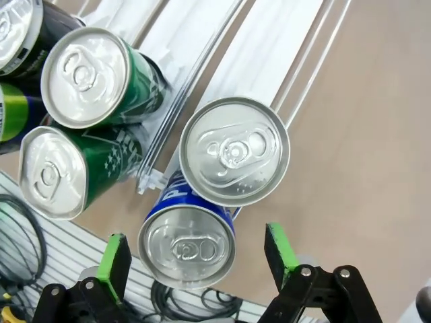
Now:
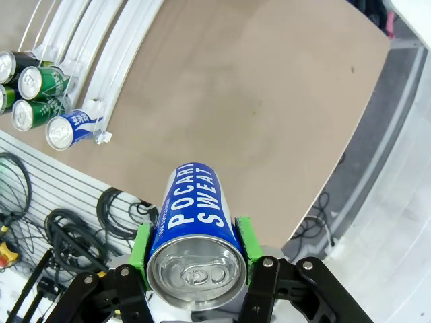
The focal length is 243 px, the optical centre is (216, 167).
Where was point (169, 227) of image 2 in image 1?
on the gripper
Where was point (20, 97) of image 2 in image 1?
[40, 118]
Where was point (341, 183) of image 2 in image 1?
hidden
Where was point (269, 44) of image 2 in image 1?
out of view
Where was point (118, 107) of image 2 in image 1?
hidden
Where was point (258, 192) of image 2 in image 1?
[397, 272]
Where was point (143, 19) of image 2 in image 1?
[302, 10]
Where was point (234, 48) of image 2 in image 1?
[408, 87]
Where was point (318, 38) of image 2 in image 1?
out of view
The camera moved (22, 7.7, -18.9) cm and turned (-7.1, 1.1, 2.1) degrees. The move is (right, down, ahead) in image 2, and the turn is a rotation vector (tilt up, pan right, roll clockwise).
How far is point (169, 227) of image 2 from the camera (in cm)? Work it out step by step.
In image 1: it moves with the camera, so can't triangulate
Estimated depth ≈ 11.5 cm
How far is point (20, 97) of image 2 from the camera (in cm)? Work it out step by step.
In image 1: (40, 118)
Lens distortion: too large to triangulate
Estimated depth ≈ 32.1 cm
